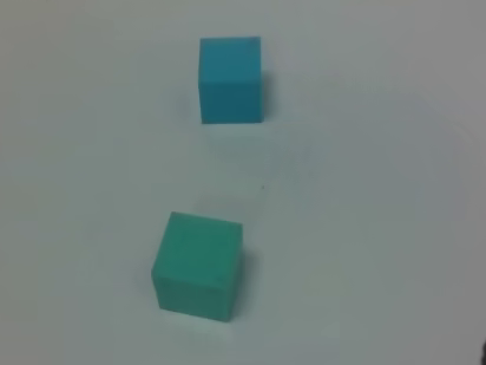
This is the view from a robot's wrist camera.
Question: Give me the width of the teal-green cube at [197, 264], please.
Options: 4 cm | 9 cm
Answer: 4 cm

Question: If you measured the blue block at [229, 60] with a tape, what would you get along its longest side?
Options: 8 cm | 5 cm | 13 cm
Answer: 5 cm

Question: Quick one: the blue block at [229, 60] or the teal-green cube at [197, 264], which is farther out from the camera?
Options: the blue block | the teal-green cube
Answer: the blue block

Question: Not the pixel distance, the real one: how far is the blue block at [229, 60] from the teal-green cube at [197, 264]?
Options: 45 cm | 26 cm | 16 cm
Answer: 16 cm

